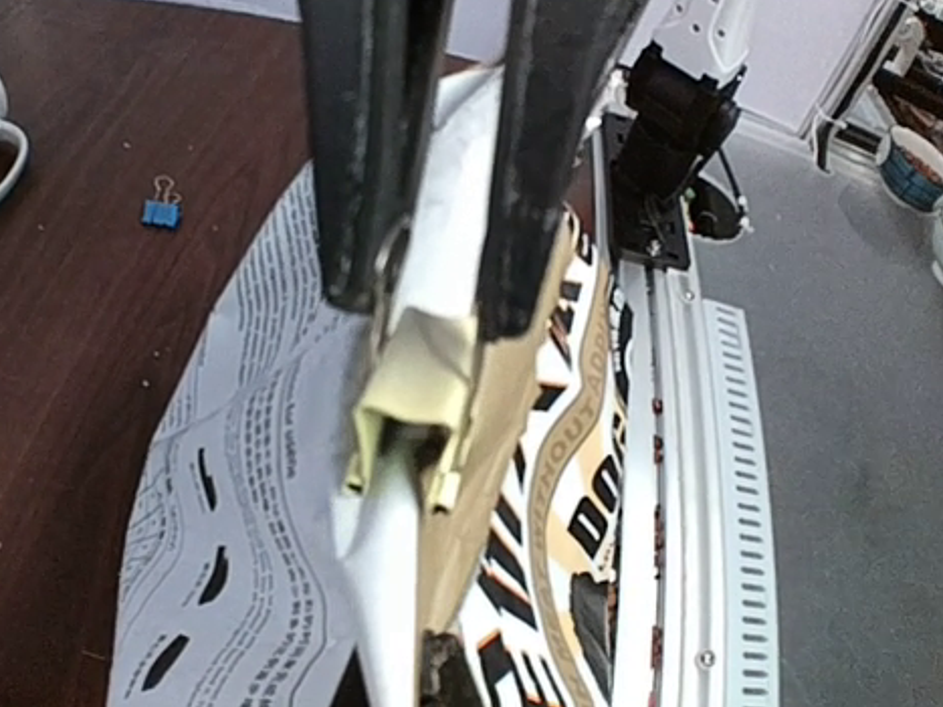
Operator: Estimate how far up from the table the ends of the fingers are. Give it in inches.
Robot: 9.5 inches
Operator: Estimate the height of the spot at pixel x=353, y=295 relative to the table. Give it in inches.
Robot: 11.3 inches
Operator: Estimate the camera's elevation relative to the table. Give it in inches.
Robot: 13.7 inches
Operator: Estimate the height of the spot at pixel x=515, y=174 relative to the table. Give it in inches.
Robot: 12.0 inches
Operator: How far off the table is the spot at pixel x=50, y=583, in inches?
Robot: 0.0 inches
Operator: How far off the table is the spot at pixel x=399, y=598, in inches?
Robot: 10.5 inches
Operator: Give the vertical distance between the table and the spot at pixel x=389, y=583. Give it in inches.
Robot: 10.5 inches
